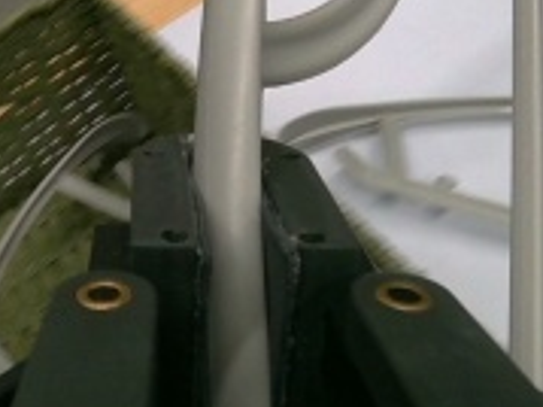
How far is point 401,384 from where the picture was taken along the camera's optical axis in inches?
2.56

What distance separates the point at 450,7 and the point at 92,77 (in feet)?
0.815

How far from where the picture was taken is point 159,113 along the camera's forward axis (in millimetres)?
361

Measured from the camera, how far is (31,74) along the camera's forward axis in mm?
341

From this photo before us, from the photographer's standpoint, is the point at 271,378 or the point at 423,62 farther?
the point at 423,62

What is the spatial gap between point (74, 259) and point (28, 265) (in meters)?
0.027

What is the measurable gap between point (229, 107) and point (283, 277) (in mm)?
27

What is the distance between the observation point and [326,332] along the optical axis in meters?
0.083

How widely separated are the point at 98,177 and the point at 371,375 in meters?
0.338

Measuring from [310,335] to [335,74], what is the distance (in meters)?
0.368

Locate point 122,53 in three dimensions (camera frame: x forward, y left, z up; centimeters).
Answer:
(34.3, 8.0, 8.1)

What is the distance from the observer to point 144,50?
306 mm

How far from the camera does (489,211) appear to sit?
0.363 meters

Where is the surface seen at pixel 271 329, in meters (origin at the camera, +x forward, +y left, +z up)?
(0.088, 0.000, -0.016)

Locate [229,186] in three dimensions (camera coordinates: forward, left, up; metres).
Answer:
(0.093, 0.006, 0.002)

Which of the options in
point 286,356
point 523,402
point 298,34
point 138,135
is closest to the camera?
point 523,402

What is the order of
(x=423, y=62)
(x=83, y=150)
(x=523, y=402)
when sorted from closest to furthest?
(x=523, y=402), (x=83, y=150), (x=423, y=62)

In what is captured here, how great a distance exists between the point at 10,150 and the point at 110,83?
0.233 feet

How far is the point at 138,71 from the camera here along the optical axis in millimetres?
343

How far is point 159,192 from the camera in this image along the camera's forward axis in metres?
0.091

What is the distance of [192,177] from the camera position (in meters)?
0.097

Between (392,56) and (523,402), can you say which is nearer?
(523,402)
